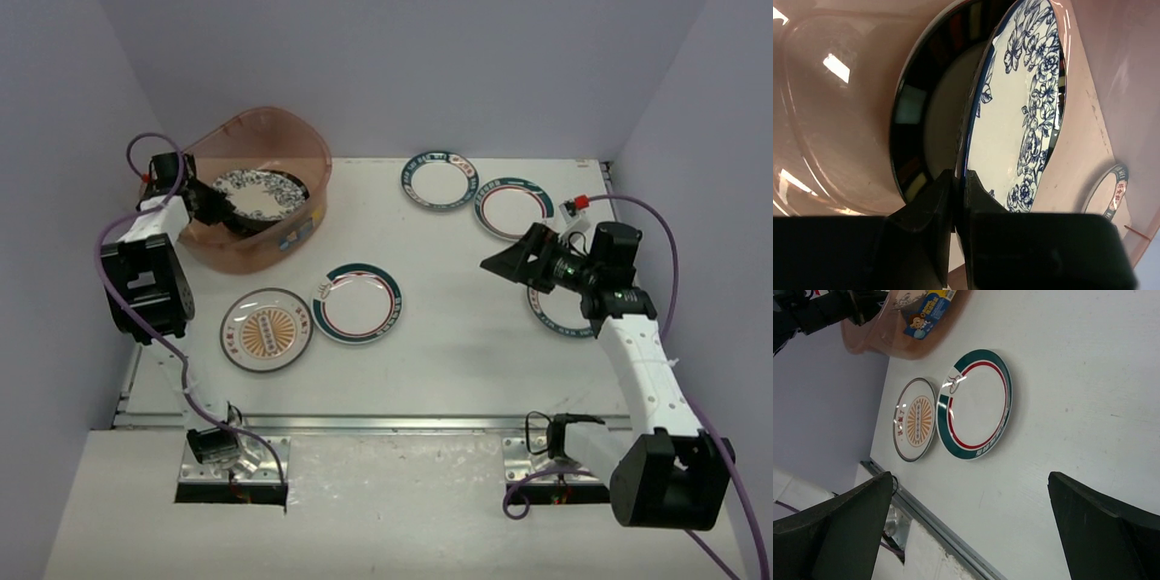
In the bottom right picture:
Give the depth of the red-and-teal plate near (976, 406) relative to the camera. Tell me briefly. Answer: Around 48.2 centimetres.
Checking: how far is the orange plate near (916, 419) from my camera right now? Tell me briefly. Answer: Roughly 63.4 centimetres from the viewpoint.
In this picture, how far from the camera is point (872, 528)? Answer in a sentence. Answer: The depth is 11.8 centimetres.
